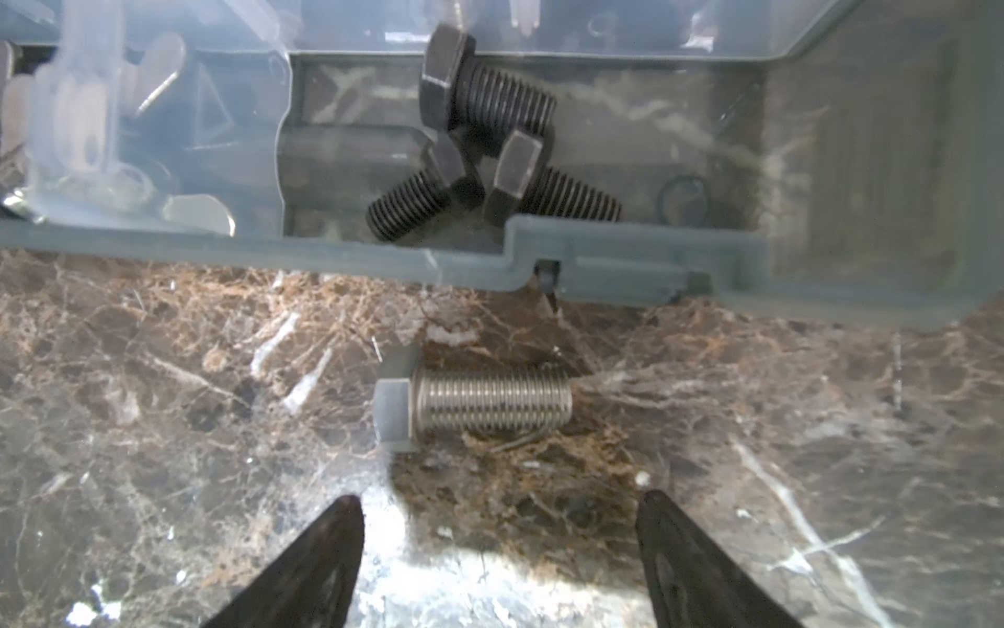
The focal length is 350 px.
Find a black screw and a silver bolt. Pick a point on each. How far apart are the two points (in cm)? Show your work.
Black screw: pixel (465, 92), depth ≈ 8.8 cm
Silver bolt: pixel (423, 400), depth ≈ 8.9 cm
Gap in the image plane ≈ 7.3 cm
Depth gap = 8.9 - 8.8 = 0.1 cm
Total distance = √(gap in the image plane² + depth gap²) = √(7.3² + 0.1²) = 7.3 cm
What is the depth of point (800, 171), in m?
0.097
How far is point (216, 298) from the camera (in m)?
0.116
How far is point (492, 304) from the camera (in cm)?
10.7
